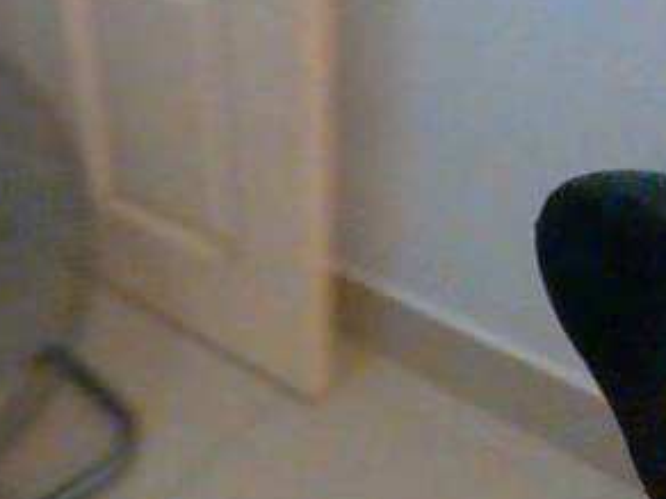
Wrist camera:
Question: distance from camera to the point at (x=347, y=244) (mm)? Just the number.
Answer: 1052

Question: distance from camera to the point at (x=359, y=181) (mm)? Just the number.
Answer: 989

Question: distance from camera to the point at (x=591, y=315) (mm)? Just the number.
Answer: 101

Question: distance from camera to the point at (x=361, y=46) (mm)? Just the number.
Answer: 898

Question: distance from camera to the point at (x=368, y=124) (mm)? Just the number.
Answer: 945

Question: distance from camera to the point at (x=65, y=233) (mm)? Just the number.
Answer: 873

